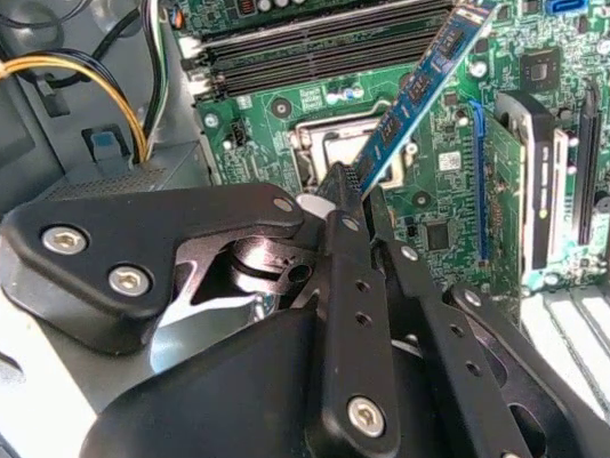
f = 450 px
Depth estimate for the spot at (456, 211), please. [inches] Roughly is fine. 12in.
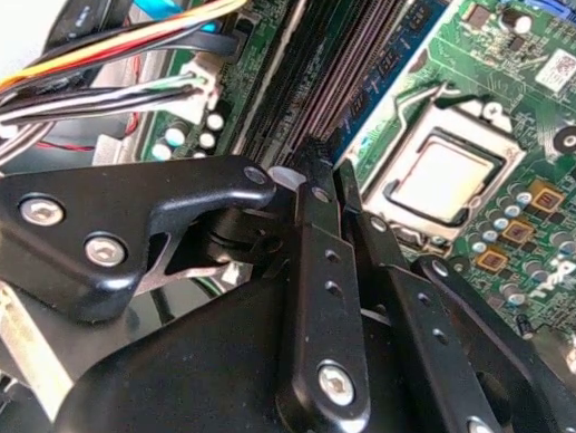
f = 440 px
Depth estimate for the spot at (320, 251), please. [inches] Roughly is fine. 4in.
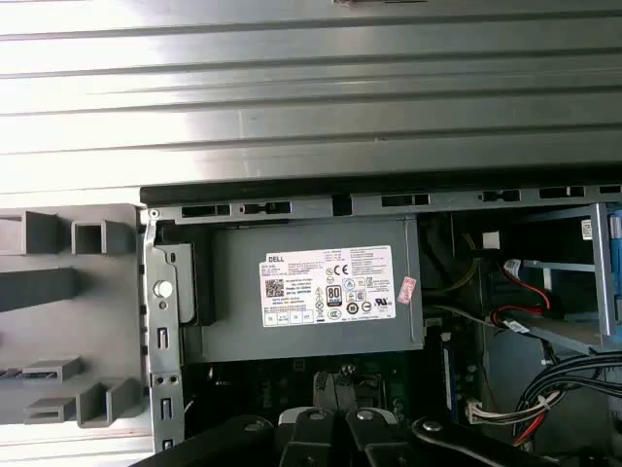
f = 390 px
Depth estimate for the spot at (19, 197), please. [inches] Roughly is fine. 15in.
